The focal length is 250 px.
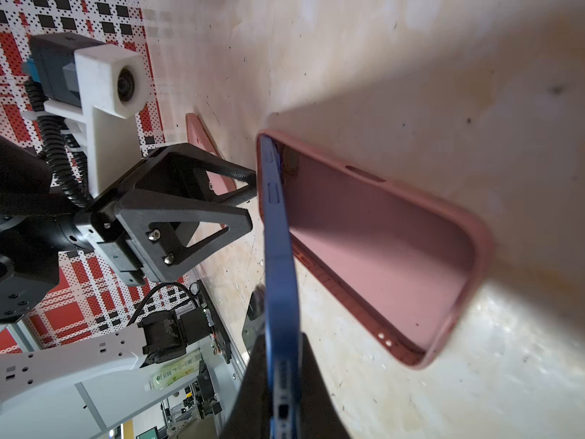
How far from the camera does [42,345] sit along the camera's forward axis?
0.67 meters

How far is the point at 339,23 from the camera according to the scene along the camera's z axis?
107mm

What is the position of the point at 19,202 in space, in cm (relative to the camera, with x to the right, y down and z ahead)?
(-18.8, -1.1, 16.0)

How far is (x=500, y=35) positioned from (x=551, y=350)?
0.09 meters

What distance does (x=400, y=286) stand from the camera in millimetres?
117

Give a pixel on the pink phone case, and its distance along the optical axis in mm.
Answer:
(382, 247), 120 mm

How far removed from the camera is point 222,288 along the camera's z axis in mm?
437

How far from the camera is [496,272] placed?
84 mm

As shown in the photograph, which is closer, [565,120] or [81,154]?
[565,120]

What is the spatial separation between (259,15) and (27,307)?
300 millimetres

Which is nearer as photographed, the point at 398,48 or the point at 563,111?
the point at 563,111

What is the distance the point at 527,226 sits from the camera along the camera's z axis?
0.244 feet

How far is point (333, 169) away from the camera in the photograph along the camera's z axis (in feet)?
0.43

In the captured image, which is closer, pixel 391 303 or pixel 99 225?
pixel 391 303

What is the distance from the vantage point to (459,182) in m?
0.09

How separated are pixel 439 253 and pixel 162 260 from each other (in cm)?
16.6

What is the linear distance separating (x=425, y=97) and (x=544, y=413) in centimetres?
10.4

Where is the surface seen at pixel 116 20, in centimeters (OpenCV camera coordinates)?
(-38.9, -40.9, 51.3)
